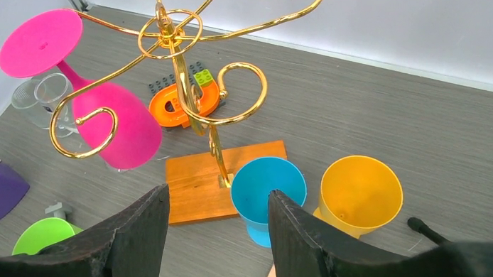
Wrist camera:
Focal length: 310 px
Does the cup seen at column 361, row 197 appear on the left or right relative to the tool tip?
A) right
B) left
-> A)
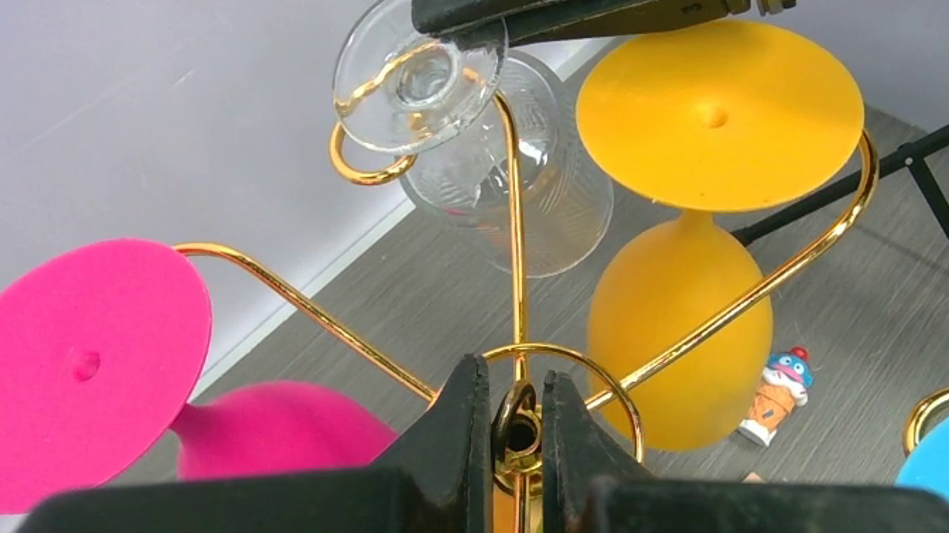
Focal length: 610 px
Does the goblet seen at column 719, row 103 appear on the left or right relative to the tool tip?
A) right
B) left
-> A)
